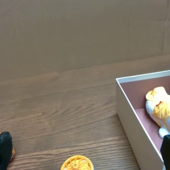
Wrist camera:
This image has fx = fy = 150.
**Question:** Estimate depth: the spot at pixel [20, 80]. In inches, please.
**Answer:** 23.2in

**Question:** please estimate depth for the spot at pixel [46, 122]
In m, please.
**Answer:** 0.366m

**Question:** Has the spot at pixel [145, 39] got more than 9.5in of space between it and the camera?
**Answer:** Yes

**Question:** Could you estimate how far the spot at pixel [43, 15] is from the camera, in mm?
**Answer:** 509mm

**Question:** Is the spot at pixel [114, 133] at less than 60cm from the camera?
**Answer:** Yes

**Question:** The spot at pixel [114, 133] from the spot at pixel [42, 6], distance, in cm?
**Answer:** 44.4cm

